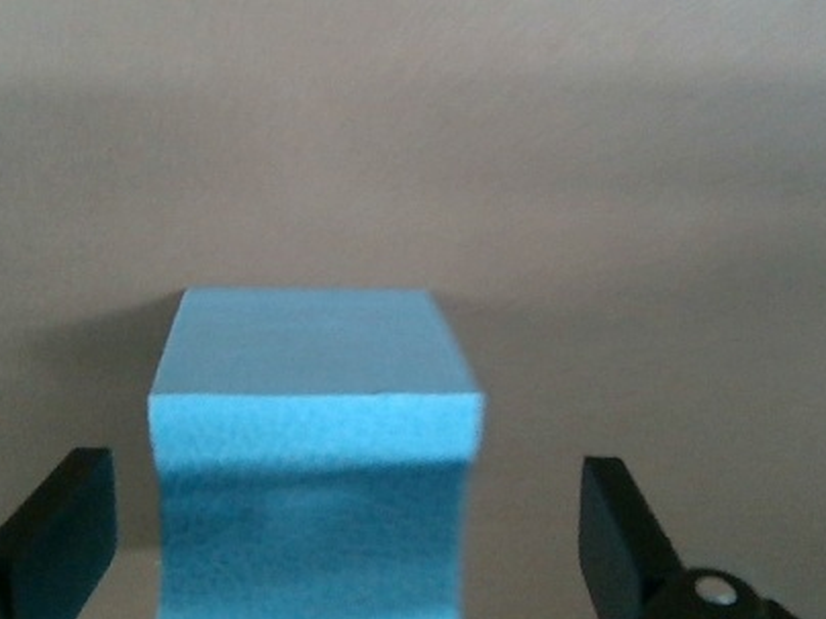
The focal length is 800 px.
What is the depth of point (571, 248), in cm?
20.0
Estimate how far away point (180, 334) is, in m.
0.159
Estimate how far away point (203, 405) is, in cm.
13.2
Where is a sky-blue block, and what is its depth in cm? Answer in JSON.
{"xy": [317, 413], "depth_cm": 13.5}
